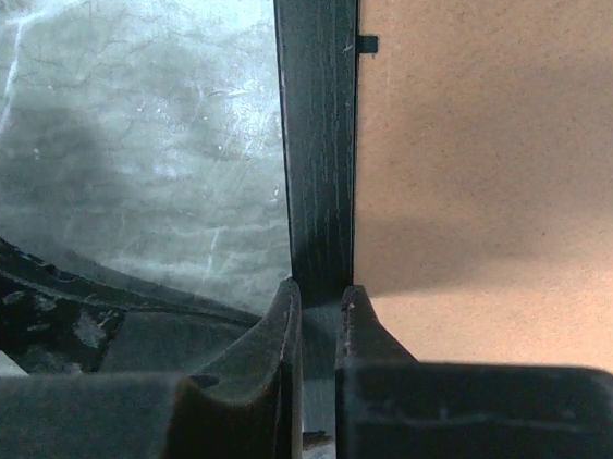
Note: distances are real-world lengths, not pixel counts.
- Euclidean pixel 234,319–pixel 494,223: 105 millimeters
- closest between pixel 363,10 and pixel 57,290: pixel 363,10
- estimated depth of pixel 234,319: 188 millimeters
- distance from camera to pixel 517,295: 155 millimeters
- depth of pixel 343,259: 151 millimeters
